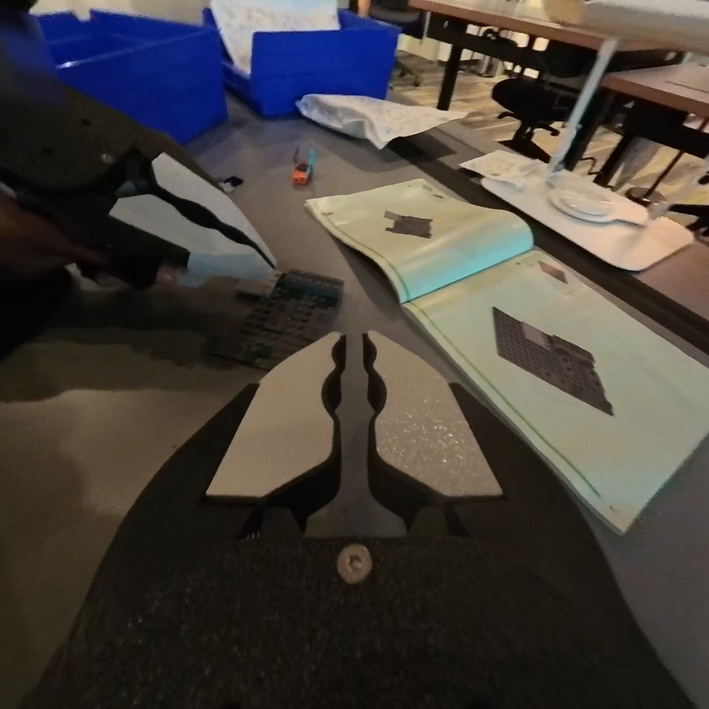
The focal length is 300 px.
<question>How far off is the baseplate at x=284, y=326 from the spot at x=196, y=250? Round it. Answer in a sentence.</question>
<answer>The baseplate at x=284, y=326 lies at a distance from the spot at x=196, y=250 of about 8cm.</answer>
<question>Work out how much farther the spot at x=461, y=112 lies from the camera than the baseplate at x=284, y=326 does. Round it. Answer in a sentence.</question>
<answer>The additional distance from the camera to the spot at x=461, y=112, beyond the baseplate at x=284, y=326, is 25cm.</answer>
<question>Please identify which of the spot at x=652, y=343 and the spot at x=34, y=411 is nearest the camera. Answer in a sentence.</question>
<answer>Between the spot at x=652, y=343 and the spot at x=34, y=411, the lens is nearest to the spot at x=34, y=411.</answer>
<question>Work out how much farther the spot at x=432, y=302 lies from the camera than the spot at x=69, y=577 does. Round it. Answer in a sentence.</question>
<answer>The difference in camera distance, the spot at x=432, y=302 minus the spot at x=69, y=577, is 12cm.</answer>
<question>What depth would a depth sensor at the camera report for the spot at x=246, y=194? Round it. Answer in a sentence.</question>
<answer>The image puts the spot at x=246, y=194 at a depth of 35cm.</answer>
